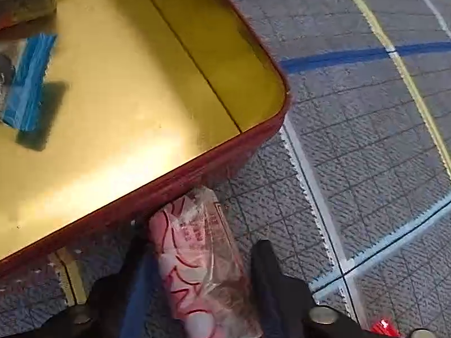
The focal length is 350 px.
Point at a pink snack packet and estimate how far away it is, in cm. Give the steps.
Pixel: (203, 273)
Endpoints: (163, 285), (243, 260)
Size in pixels = √((243 − 163)² + (285 − 260)²) = 84 px
Physical size ≈ 2.6 cm
Distance = focal length × physical size ÷ size in pixels = 350 × 2.6 ÷ 84 = 10.8 cm
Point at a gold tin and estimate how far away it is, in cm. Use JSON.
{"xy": [243, 138], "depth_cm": 10.0}
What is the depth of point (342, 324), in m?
0.072
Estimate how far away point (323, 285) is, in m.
0.138
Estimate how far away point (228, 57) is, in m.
0.133
